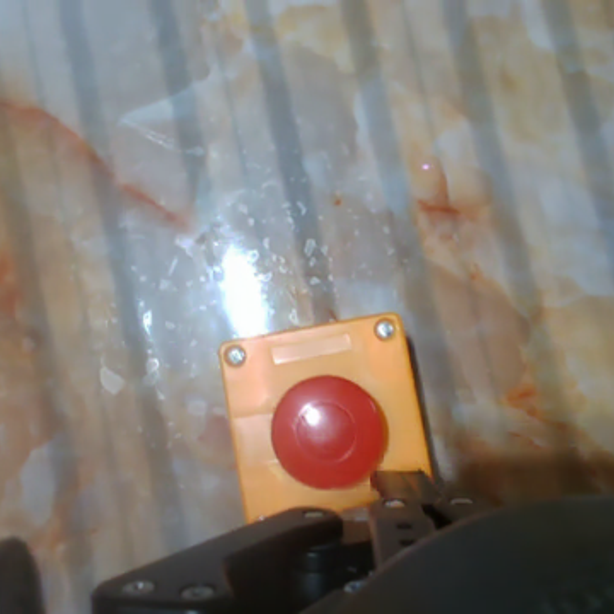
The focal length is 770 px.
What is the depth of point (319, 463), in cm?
27.1
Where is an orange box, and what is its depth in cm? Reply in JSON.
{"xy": [350, 425], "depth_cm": 26.9}
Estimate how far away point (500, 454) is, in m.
0.347
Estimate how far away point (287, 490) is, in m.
0.290
